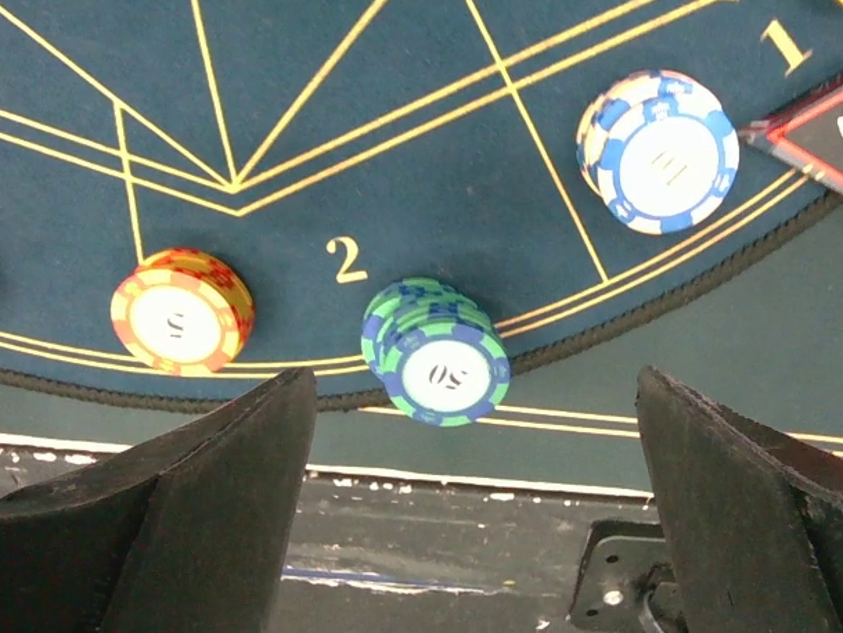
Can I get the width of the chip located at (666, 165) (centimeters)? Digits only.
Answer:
3.9
